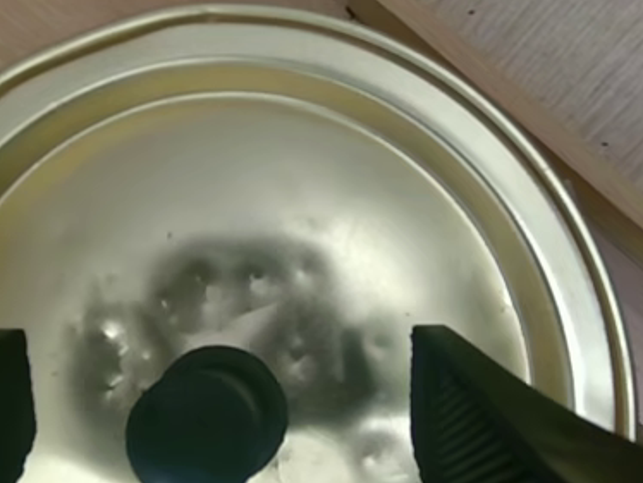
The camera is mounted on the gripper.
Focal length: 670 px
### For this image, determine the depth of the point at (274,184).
Around 14.5 centimeters

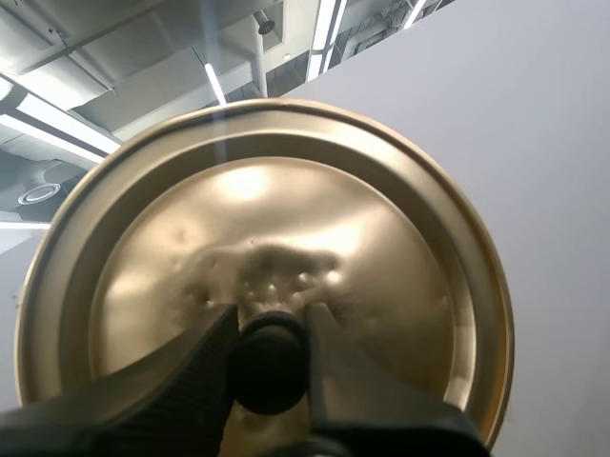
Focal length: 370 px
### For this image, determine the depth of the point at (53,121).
Around 115.9 centimeters

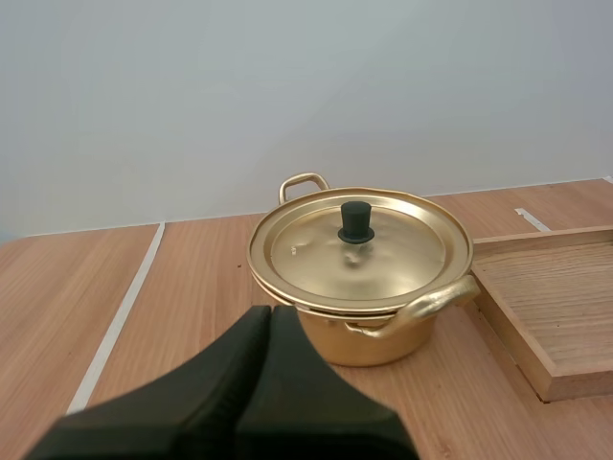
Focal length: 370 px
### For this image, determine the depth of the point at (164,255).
Around 41.9 centimeters

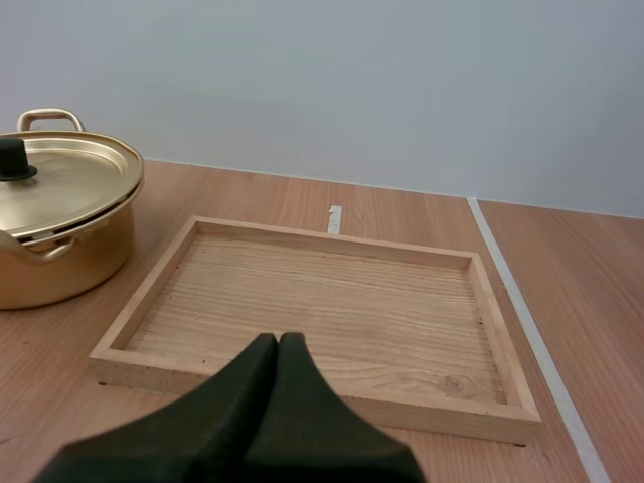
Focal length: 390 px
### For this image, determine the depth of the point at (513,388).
Around 23.4 centimeters

